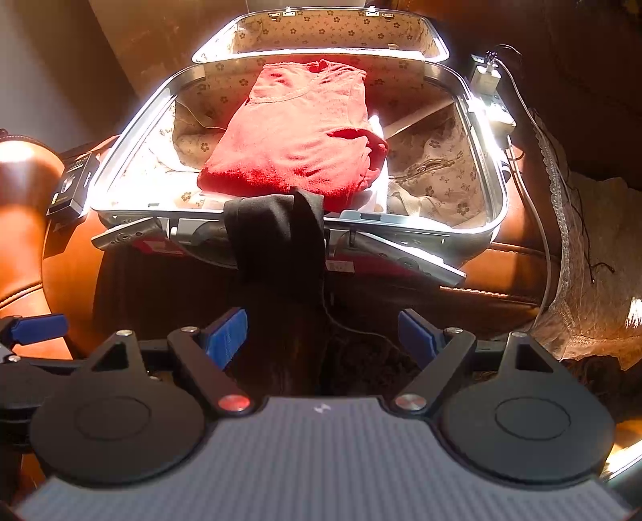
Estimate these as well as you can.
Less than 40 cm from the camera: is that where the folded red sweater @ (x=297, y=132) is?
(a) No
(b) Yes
(b)
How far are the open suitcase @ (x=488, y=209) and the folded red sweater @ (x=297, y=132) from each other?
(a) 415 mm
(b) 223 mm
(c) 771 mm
(b)
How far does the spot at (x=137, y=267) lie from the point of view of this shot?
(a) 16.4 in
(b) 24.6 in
(a)
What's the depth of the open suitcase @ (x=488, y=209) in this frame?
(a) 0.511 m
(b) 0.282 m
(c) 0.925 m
(b)
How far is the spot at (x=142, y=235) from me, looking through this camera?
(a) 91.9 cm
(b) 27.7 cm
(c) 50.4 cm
(b)
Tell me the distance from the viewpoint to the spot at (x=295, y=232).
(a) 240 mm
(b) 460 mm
(a)
